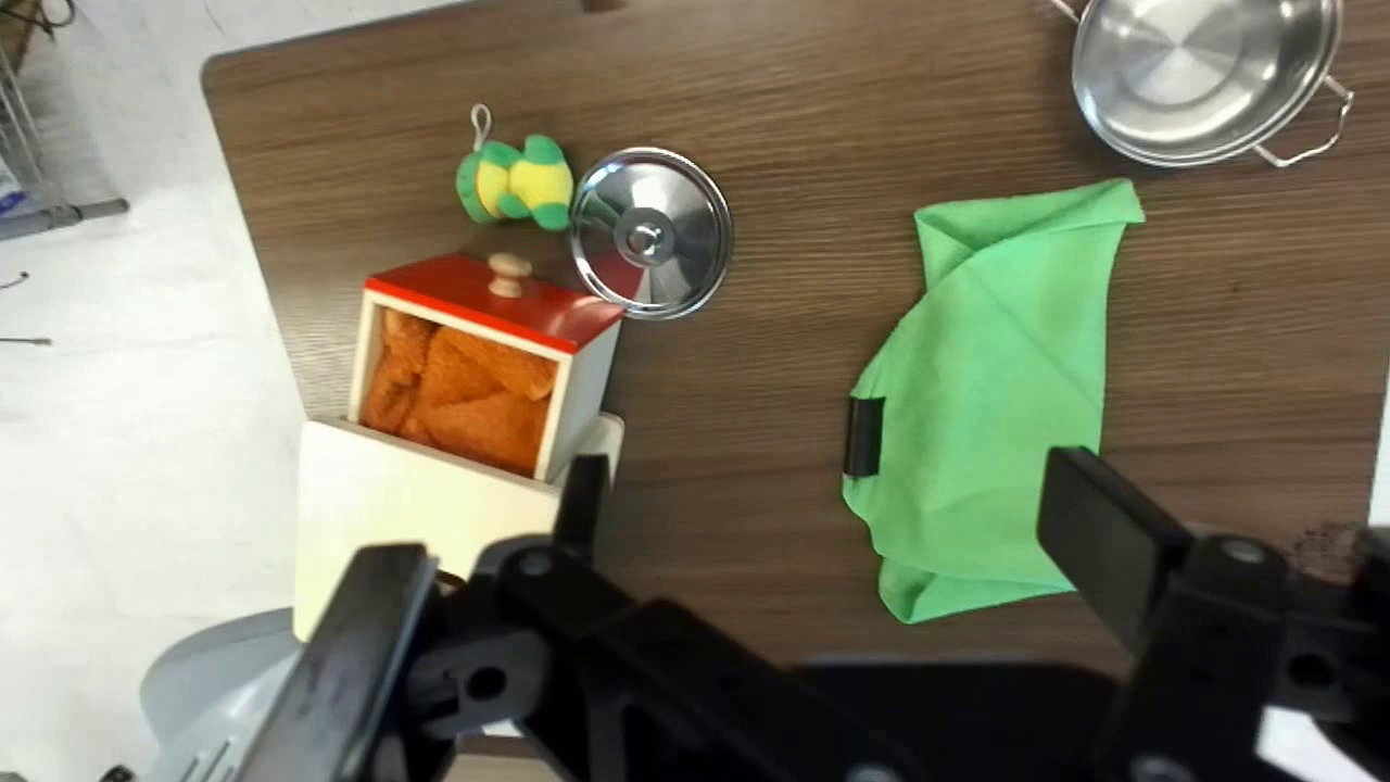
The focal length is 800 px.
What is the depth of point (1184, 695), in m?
0.08
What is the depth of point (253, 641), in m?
0.85
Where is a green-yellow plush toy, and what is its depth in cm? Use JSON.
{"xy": [516, 184], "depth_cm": 44.1}
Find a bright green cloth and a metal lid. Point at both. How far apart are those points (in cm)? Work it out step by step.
Bright green cloth: pixel (999, 370), depth ≈ 42.8 cm
Metal lid: pixel (652, 232), depth ≈ 45.5 cm
Difference in the image plane ≈ 20.4 cm
Depth difference = 45.5 - 42.8 = 2.7 cm
Straight-line distance = sqrt(difference in the image plane^2 + depth difference^2) = sqrt(20.4^2 + 2.7^2) = 20.6 cm
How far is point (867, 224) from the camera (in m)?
0.43
